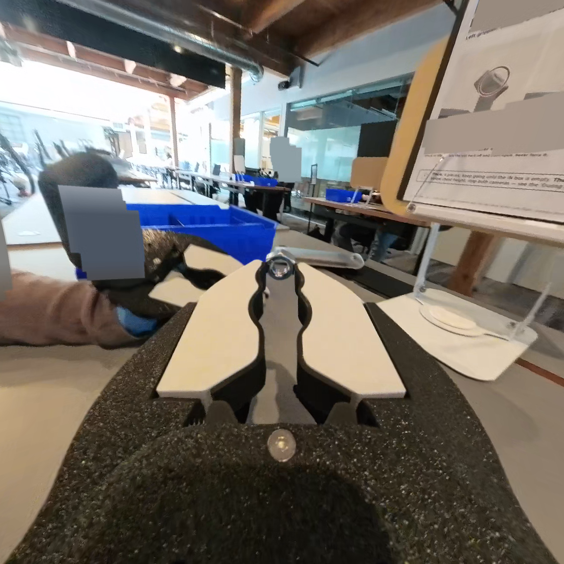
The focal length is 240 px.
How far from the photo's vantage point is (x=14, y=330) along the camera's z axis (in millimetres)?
227

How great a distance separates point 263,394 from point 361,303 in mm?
161

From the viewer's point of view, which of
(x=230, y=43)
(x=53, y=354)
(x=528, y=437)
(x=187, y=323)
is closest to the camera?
(x=187, y=323)

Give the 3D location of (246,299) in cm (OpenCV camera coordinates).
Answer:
(-1.5, 0.7, 9.5)

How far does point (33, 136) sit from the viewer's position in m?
3.973

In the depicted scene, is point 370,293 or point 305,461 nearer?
point 305,461

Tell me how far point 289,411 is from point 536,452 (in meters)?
0.203

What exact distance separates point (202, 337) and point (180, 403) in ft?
0.072

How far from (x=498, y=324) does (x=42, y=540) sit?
1.640 ft

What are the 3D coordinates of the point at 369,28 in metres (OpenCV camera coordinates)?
(1.304, -3.764, 3.520)

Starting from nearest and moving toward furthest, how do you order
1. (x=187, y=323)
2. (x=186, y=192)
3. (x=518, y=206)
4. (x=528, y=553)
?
(x=528, y=553) < (x=187, y=323) < (x=518, y=206) < (x=186, y=192)

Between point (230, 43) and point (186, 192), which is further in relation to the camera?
point (230, 43)

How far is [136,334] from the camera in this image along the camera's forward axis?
0.256 metres

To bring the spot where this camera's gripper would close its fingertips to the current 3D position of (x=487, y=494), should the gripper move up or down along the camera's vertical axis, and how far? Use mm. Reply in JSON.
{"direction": "down", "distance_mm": 50}

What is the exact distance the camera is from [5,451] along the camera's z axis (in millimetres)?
156

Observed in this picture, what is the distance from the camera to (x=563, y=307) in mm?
2404

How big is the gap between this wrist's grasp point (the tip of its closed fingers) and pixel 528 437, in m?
0.264

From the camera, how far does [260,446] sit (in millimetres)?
48

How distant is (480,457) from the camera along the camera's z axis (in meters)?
0.050

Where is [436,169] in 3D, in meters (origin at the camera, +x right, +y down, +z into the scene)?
(0.220, -0.159, 0.336)

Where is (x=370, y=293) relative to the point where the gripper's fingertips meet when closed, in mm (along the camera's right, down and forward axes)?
(165, 32, 294)

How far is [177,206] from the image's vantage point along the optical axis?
508 millimetres

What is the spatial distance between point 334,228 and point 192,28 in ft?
13.252

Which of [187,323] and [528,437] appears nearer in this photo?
[187,323]

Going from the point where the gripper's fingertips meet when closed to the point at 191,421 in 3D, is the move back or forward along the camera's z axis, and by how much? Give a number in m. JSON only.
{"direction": "back", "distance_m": 0.085}

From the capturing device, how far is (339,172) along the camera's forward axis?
469.1 centimetres

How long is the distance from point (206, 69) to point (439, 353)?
5.966 m
